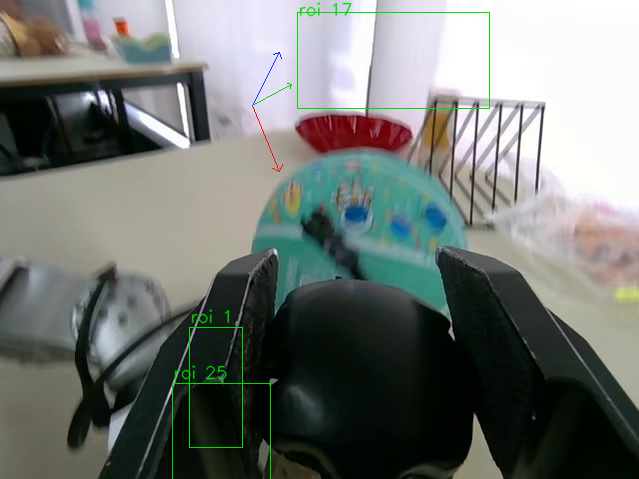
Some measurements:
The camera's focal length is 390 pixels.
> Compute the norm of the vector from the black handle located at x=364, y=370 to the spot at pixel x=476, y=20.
about 89.3 centimeters
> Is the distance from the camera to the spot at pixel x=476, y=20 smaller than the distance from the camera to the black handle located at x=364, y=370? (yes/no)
no
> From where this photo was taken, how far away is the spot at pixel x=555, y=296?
about 42.3 centimeters
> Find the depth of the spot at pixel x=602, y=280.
about 42.6 centimeters
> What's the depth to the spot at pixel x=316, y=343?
about 7.2 centimeters
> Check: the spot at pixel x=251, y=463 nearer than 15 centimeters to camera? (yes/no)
yes
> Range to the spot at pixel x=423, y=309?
about 8.1 centimeters
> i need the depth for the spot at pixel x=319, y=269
about 25.6 centimeters
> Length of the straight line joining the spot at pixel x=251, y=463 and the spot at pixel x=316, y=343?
about 2.4 centimeters
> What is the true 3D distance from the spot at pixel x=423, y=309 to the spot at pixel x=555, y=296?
about 41.8 centimeters
